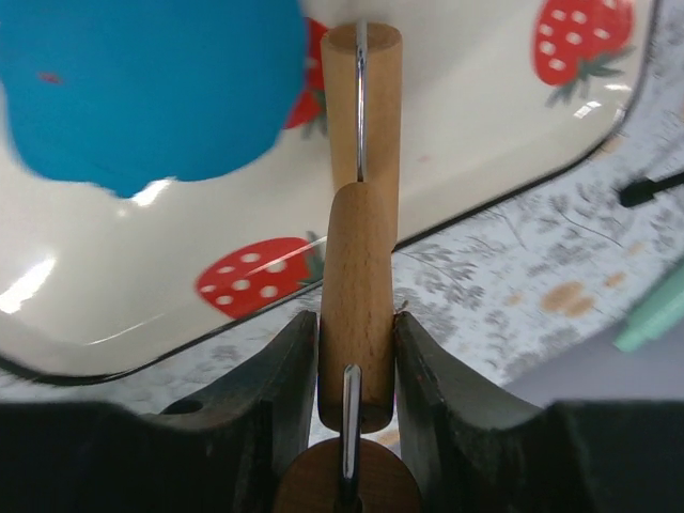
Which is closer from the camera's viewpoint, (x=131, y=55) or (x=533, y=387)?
(x=131, y=55)

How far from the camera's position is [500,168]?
0.261 meters

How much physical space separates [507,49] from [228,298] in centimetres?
19.4

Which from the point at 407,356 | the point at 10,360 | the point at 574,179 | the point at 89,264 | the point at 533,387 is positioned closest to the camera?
the point at 407,356

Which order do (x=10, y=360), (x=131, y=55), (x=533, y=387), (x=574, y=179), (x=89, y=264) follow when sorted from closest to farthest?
(x=131, y=55)
(x=89, y=264)
(x=10, y=360)
(x=574, y=179)
(x=533, y=387)

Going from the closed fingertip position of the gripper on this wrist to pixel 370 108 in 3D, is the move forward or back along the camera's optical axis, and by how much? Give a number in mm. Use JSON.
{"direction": "forward", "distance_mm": 23}

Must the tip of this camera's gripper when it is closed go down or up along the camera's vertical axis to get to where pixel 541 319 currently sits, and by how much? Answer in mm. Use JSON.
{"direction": "down", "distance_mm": 36}

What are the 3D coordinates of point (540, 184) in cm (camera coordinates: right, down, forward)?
(12.2, -4.4, 28.1)

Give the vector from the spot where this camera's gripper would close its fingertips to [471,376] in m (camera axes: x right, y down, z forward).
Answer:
(0.021, 0.003, -0.061)

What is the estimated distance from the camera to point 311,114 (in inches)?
7.97

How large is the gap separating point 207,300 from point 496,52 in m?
0.197

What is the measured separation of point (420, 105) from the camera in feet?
0.706

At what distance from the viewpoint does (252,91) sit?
188 mm

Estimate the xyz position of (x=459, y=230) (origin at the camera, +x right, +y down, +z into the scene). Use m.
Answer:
(0.074, -0.016, 0.290)

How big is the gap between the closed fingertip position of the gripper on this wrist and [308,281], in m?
0.121

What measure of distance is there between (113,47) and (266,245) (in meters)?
0.116

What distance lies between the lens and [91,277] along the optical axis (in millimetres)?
231

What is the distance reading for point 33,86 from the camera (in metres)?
0.164

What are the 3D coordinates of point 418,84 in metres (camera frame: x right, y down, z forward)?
(0.035, -0.077, 0.208)

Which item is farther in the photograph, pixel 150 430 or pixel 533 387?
pixel 533 387

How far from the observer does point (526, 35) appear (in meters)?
0.206

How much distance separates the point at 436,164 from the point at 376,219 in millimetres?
97

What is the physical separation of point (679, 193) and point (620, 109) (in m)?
0.125

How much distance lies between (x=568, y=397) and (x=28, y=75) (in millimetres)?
507

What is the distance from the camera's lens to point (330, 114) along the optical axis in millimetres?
181

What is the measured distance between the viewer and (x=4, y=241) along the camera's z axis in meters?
0.204

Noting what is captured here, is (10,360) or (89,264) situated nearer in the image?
(89,264)
